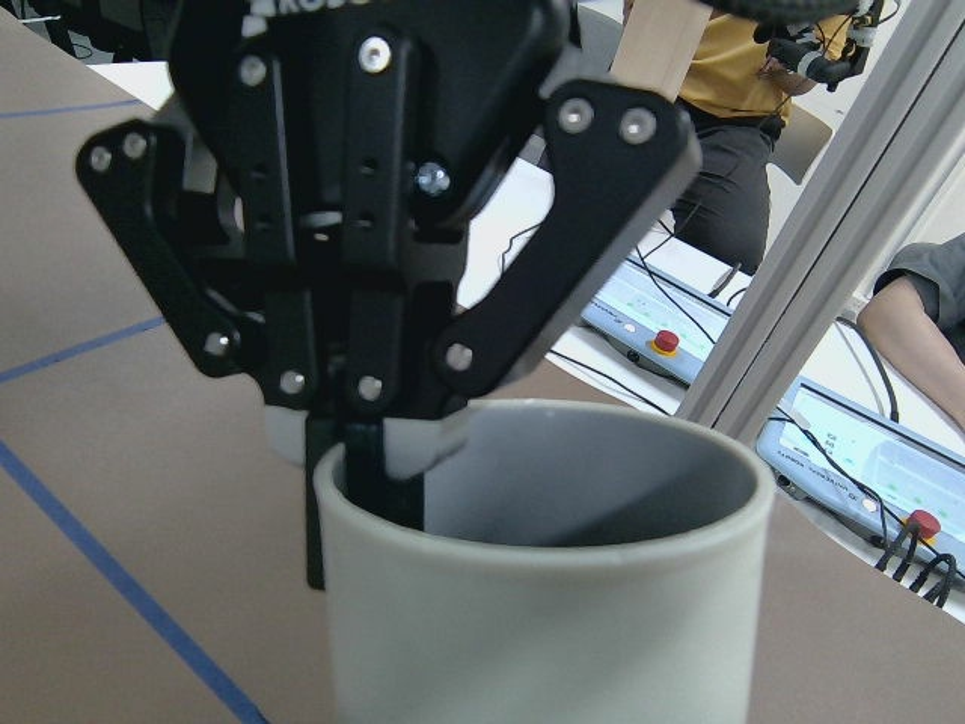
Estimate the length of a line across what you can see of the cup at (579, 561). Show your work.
True size ≈ 8.1 cm
Edge pixels: (324, 561), (763, 561)
Apparent size = 763 − 324 = 439 px
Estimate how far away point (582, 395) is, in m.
0.636
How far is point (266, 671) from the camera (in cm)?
36.9
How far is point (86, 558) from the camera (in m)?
0.393
